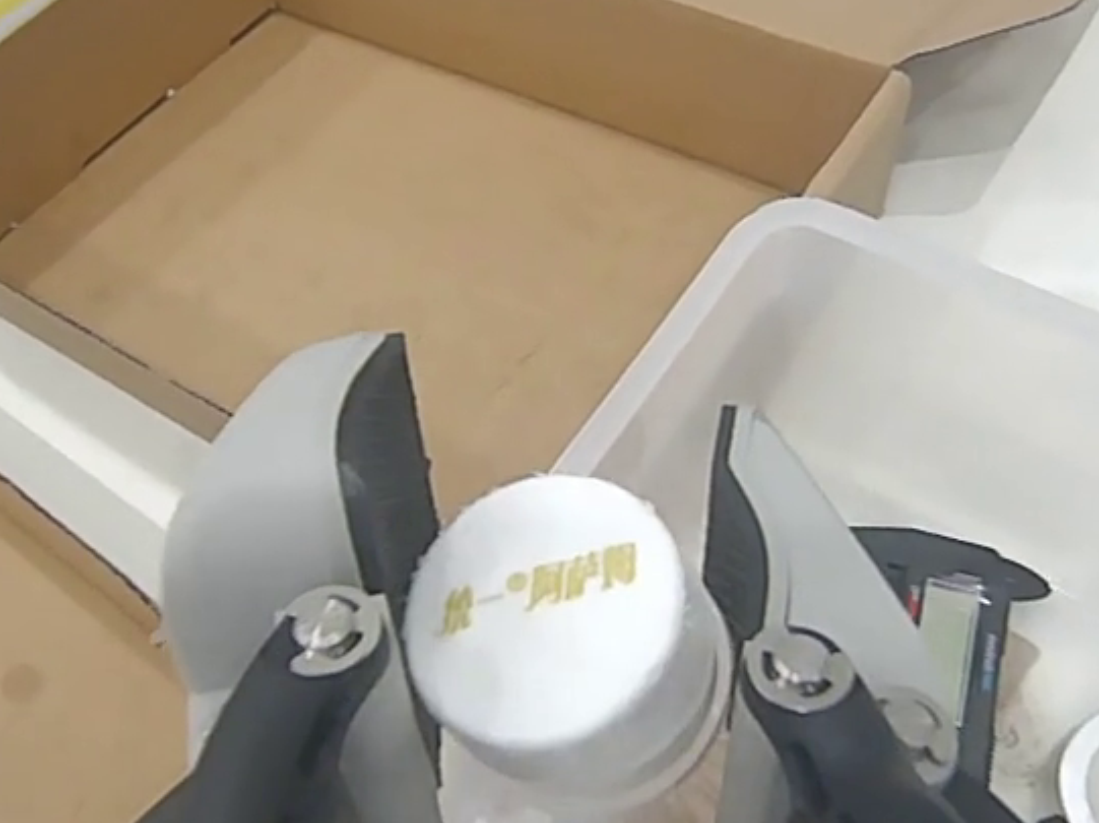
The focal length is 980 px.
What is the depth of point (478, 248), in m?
0.381
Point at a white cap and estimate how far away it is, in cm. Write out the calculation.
Position in the image: (563, 645)
Opposite edges: (477, 500), (646, 786)
Size in pixels = √((646 - 477)² + (786 - 500)²) = 332 px
Actual size ≈ 3.7 cm
Depth = focal length · actual size / size in pixels = 980 · 3.7 / 332 = 10.9 cm
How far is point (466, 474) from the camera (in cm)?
32.5
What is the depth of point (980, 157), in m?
0.386
